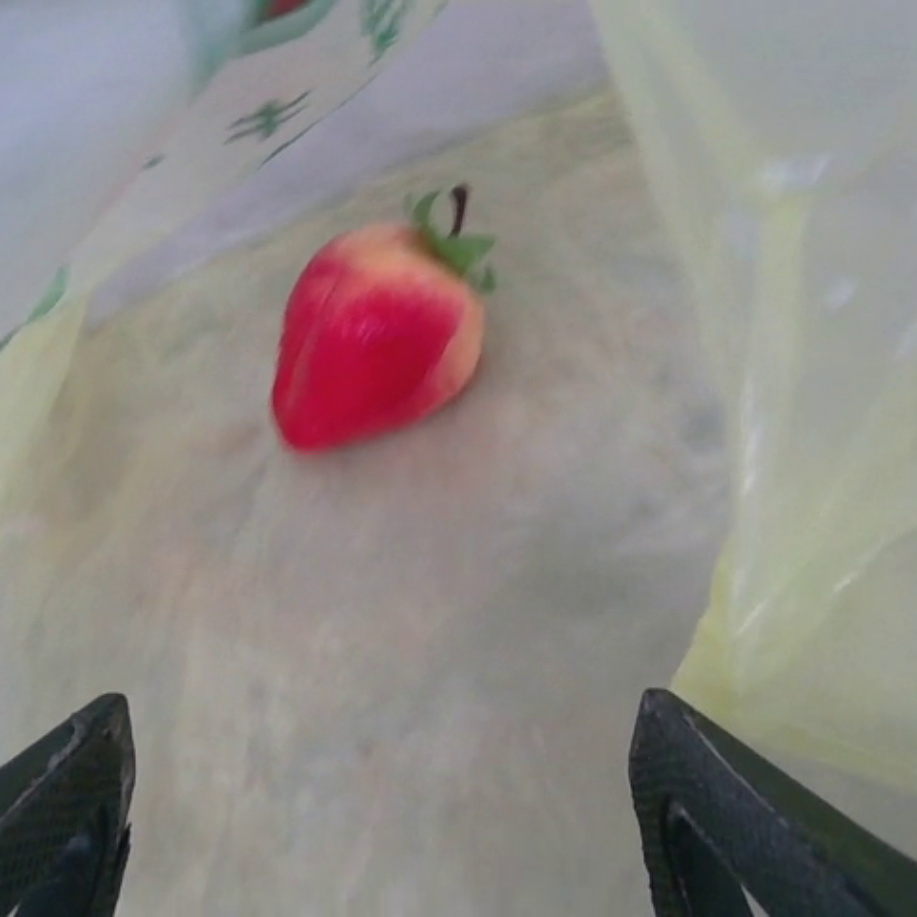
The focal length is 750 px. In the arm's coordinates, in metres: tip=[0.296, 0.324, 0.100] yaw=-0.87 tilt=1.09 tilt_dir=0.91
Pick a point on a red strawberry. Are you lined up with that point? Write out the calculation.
Red strawberry: pixel (381, 335)
Where the gripper would land if it went straight down: (530, 831)
Error right in the picture ≈ -0.019 m
Error up in the picture ≈ 0.118 m
Picture right, in the arm's axes = (cos(yaw), sin(yaw)) = (cos(-0.87), sin(-0.87)) = (0.645, -0.764)
Picture up, in the arm's axes = (-sin(yaw), cos(yaw)) = (0.764, 0.645)
Move = error right * picture right + error up * picture up = -0.019 * (0.645, -0.764) + 0.118 * (0.764, 0.645) = (0.078, 0.091) m
Goal = tip + move = (0.296, 0.324) + (0.078, 0.091) = (0.374, 0.415) m
Length of the move = sqrt(0.078^2 + 0.091^2) = 0.120 m
Lined up (within 0.02 m)? 0.120 >= 0.02, so no
